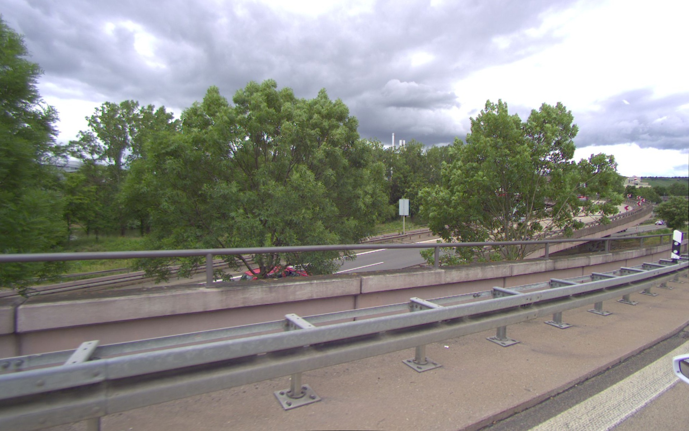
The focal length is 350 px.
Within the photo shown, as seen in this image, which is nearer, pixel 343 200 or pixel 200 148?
pixel 200 148

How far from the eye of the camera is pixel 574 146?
1304 cm

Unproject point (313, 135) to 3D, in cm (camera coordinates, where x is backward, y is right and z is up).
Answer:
(-934, -90, 209)

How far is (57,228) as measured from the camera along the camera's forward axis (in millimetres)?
7134

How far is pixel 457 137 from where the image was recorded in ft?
44.7

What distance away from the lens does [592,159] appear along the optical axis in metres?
12.9

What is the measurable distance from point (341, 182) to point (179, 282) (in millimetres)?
14844

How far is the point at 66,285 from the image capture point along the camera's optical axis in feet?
60.6

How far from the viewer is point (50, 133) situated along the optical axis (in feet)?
23.4

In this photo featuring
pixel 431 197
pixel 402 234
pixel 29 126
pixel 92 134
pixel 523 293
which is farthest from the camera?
pixel 92 134

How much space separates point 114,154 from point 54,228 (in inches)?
2437

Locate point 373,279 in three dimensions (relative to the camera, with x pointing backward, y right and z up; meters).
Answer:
(-19.20, 1.41, -3.21)

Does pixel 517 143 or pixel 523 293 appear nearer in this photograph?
pixel 523 293

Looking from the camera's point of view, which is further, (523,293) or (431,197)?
(431,197)

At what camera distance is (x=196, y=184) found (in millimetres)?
10217

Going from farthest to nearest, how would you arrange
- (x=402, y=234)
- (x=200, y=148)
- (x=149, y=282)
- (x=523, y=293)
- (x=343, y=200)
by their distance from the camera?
(x=402, y=234) → (x=149, y=282) → (x=343, y=200) → (x=200, y=148) → (x=523, y=293)

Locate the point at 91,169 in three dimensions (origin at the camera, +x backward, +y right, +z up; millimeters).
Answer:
(-55692, -40287, 7389)

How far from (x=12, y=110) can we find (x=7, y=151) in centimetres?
156

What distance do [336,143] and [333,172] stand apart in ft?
2.85

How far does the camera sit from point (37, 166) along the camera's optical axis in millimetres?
6982

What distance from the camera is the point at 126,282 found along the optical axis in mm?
20903

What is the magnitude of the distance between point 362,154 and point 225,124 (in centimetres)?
373

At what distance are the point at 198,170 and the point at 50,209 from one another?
6444mm
